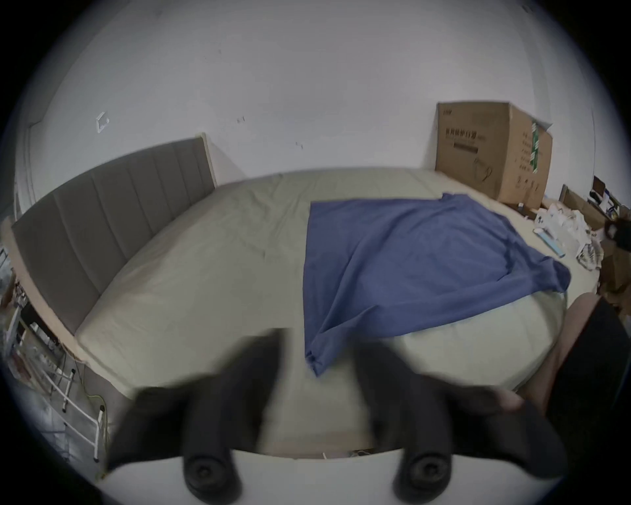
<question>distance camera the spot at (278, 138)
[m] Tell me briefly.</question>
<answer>Maybe 0.974 m.</answer>
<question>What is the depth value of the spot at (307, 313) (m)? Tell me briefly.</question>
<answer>Close to 0.246 m.</answer>
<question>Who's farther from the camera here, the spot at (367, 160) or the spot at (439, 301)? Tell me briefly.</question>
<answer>The spot at (367, 160) is the farther one.</answer>
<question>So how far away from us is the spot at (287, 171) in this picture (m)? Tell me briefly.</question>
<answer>Roughly 1.098 m.</answer>
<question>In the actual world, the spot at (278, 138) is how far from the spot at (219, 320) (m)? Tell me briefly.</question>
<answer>About 1.079 m apart.</answer>
